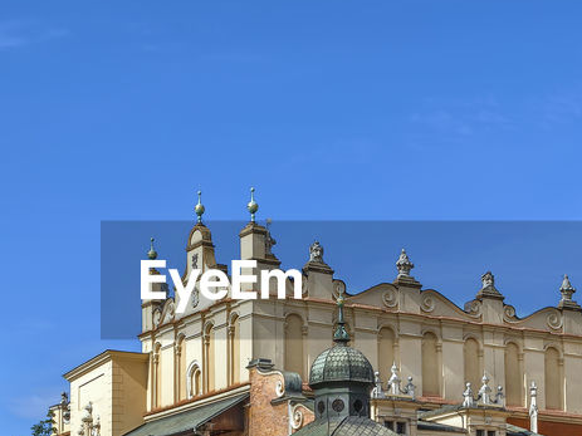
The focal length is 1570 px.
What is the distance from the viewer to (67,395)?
7079 centimetres

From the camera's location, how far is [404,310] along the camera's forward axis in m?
60.5

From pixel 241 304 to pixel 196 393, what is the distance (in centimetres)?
464

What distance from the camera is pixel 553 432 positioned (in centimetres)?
6184

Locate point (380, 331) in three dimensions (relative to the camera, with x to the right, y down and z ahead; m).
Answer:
(3.43, 4.35, 60.17)

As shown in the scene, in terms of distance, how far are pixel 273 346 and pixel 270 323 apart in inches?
32.7

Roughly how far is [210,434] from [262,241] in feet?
26.7

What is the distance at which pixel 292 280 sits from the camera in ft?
193

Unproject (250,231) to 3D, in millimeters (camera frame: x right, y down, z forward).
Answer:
(-1491, 522, 58604)

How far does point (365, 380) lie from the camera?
155 feet

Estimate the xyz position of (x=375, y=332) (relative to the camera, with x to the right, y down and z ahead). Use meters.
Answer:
(3.22, 4.37, 59.90)

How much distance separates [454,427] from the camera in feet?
178

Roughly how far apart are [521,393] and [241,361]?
487 inches

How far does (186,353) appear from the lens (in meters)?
61.4

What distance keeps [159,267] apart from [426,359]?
11899 millimetres

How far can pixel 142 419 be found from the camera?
211 feet

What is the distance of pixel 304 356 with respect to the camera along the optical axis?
58107mm

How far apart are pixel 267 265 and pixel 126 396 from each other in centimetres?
1007
